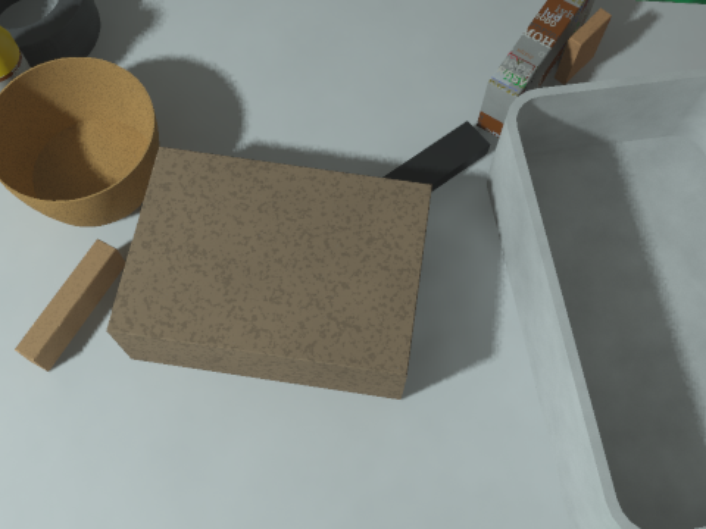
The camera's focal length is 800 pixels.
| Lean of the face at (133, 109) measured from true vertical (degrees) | 14 |
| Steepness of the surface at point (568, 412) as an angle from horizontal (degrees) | 90 |
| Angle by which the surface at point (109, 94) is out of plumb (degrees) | 12 |
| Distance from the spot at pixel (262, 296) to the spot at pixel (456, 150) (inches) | 8.5 |
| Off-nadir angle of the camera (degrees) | 23 |
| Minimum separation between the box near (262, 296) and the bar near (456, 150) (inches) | 0.3 |
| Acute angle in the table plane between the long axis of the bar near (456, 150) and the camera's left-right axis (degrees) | 37 |
